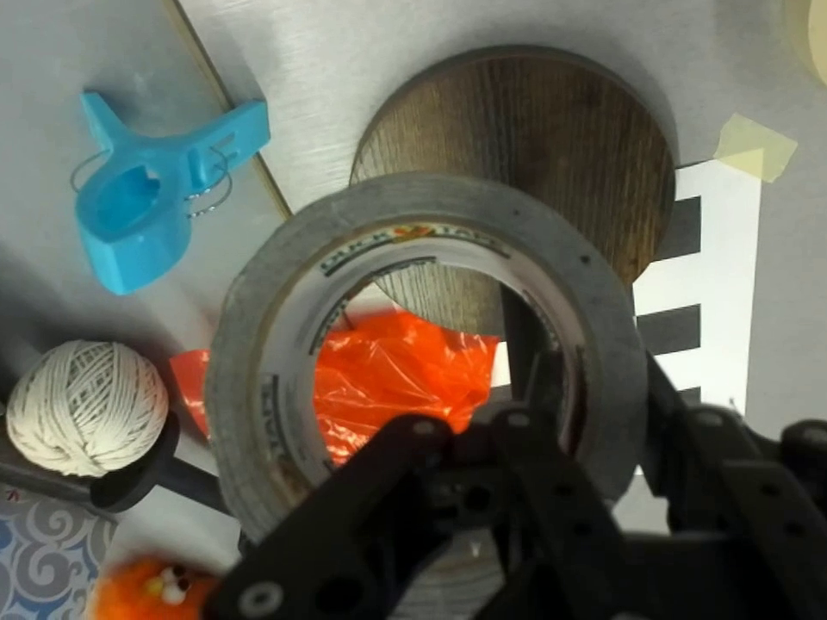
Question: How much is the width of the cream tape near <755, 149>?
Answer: about 2.4cm

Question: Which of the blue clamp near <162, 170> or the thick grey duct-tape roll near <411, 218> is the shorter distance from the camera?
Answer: the thick grey duct-tape roll

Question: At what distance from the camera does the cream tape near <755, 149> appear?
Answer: about 32.6cm

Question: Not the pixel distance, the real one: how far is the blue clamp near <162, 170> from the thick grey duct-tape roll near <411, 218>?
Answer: about 14.9cm

